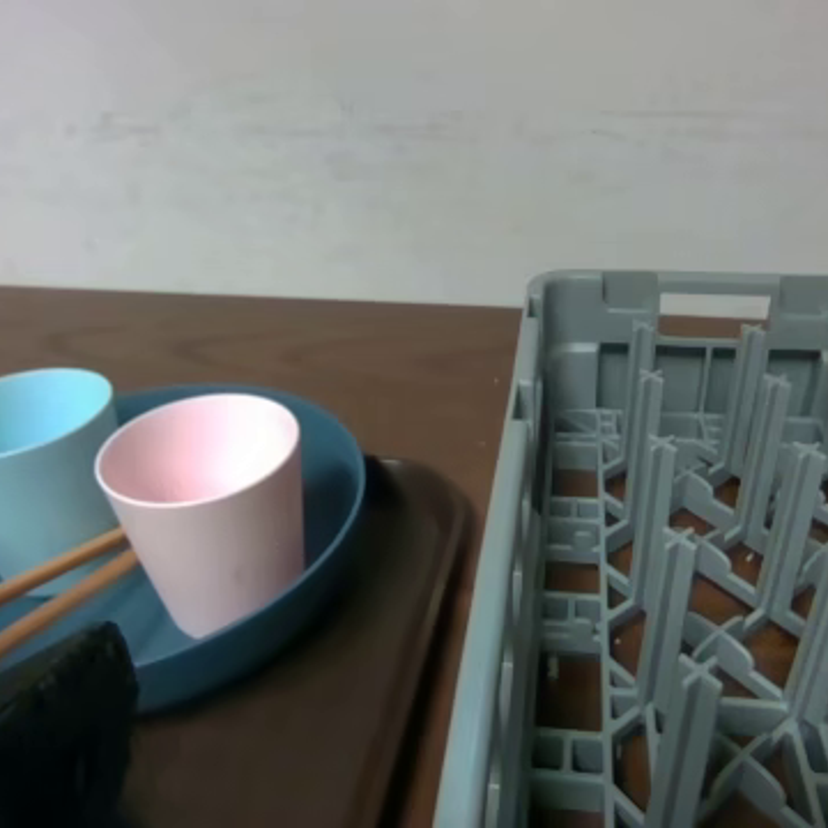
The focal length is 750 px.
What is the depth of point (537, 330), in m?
0.33
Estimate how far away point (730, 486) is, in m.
0.39
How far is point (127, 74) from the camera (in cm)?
55.7
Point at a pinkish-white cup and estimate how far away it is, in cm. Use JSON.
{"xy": [201, 461], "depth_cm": 31.2}
